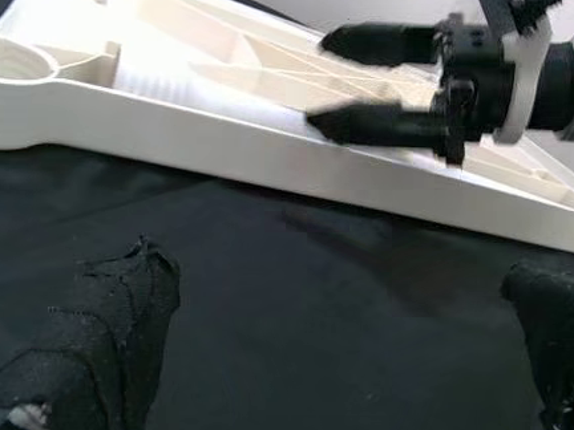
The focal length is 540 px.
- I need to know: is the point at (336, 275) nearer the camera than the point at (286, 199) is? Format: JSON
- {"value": true}
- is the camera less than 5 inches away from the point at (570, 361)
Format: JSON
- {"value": true}
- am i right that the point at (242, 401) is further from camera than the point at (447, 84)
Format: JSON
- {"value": false}
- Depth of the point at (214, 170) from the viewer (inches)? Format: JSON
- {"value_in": 11.6}
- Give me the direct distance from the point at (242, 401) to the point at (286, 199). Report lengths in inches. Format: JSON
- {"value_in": 5.9}
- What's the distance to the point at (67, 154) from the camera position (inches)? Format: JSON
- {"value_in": 10.4}
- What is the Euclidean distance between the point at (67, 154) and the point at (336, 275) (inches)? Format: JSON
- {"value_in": 5.6}
